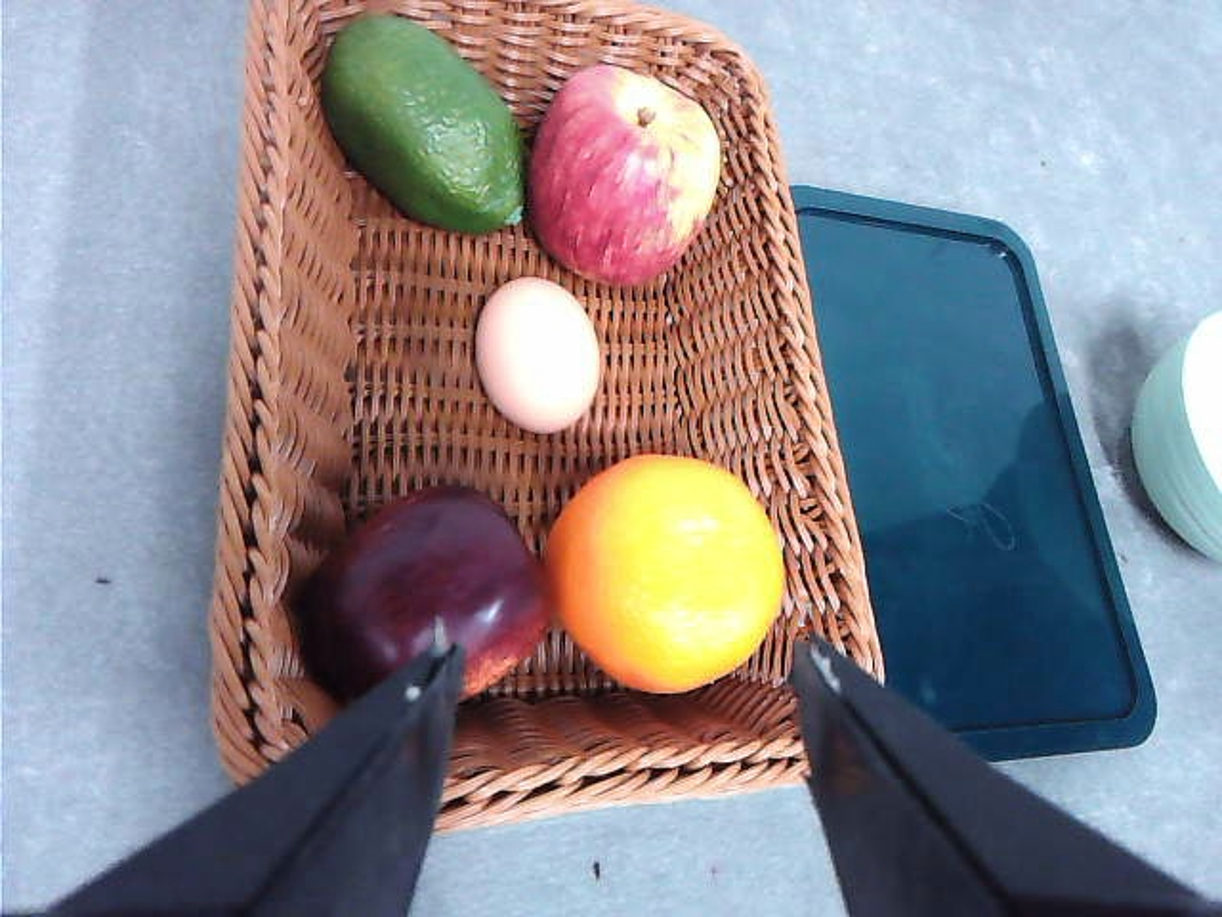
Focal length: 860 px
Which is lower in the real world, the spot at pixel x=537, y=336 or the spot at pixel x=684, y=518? The spot at pixel x=537, y=336
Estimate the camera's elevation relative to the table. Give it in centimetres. Approximately 30.4cm
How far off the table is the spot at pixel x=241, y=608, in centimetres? Approximately 6.3cm
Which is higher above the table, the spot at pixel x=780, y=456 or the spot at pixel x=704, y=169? The spot at pixel x=704, y=169
